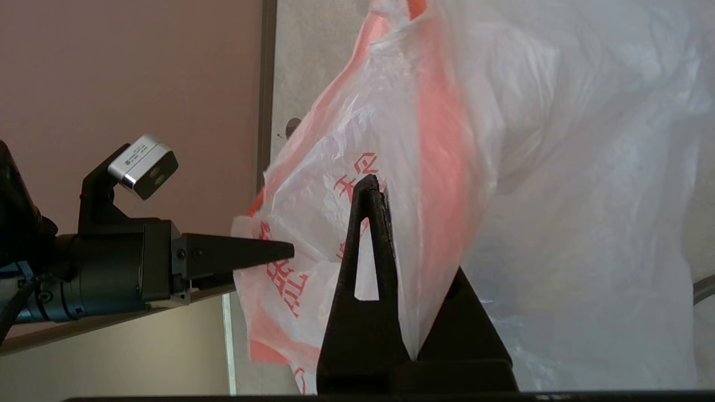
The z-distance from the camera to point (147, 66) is 645 mm.
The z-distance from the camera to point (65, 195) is 576 mm.
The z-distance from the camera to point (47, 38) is 535 mm.
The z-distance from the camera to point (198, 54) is 710 mm.
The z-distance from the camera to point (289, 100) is 817 mm.
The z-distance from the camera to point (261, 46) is 820 mm.
